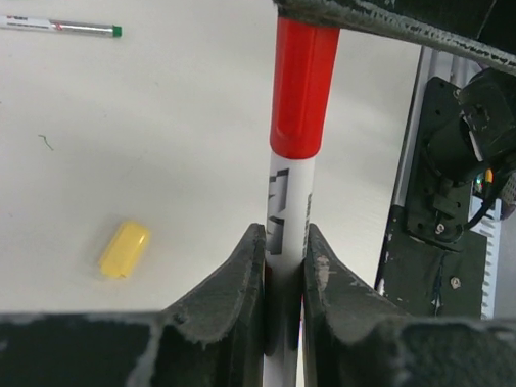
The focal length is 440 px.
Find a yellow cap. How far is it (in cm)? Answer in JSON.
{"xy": [124, 247], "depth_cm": 33.0}
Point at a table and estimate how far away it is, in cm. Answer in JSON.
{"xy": [3, 193], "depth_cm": 32.9}
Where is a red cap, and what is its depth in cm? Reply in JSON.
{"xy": [302, 91], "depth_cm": 8.5}
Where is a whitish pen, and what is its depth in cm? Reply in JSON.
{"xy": [289, 188], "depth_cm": 9.7}
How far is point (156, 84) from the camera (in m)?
0.401
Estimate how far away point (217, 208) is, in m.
0.380
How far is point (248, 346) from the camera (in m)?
0.075
